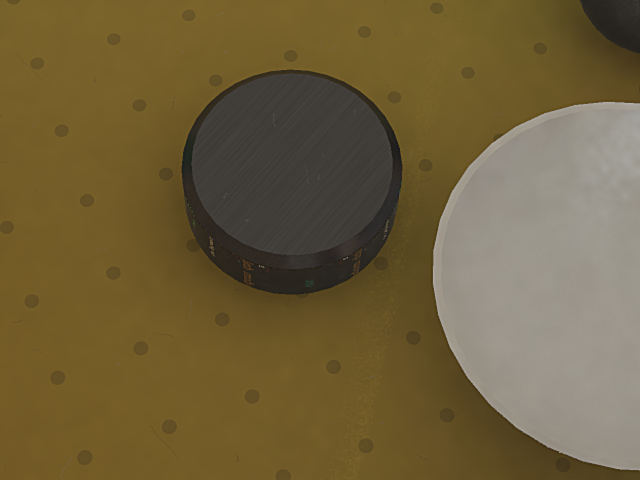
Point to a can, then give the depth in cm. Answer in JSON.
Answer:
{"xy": [291, 181], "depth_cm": 58.2}

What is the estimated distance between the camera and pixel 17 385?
58.4 cm

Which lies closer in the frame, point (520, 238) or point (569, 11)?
point (520, 238)

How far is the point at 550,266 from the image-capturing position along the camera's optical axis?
1.985 ft

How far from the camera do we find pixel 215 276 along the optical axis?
604 mm

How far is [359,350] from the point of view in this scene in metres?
0.594

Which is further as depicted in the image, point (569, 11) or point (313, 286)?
point (569, 11)

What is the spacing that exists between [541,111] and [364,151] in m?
0.091

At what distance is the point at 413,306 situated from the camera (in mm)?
601

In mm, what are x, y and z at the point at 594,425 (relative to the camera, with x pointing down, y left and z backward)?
(70, -103, -574)

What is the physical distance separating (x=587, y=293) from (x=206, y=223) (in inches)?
6.00

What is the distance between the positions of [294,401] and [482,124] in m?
0.142

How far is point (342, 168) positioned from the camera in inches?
23.02

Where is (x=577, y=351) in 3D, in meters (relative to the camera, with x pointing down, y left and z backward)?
(0.043, -0.100, -0.592)

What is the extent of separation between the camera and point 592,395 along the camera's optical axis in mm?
585

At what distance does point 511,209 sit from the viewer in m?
0.602

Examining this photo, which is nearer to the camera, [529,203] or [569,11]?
[529,203]

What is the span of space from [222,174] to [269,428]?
9.8cm
